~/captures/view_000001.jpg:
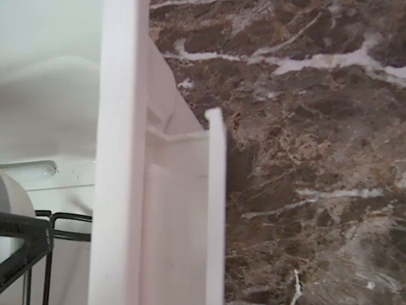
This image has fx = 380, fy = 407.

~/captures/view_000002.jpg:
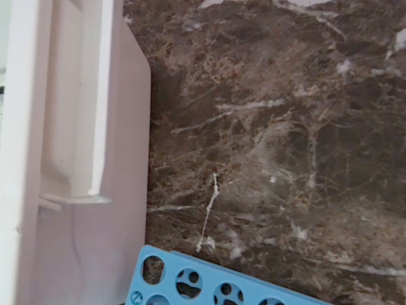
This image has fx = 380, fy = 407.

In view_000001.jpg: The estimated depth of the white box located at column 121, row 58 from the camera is 12 centimetres.
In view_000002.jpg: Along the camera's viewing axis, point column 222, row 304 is 21 centimetres out.
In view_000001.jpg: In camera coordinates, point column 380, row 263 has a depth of 24 centimetres.
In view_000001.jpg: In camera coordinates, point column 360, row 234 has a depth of 25 centimetres.
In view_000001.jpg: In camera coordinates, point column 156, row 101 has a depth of 14 centimetres.
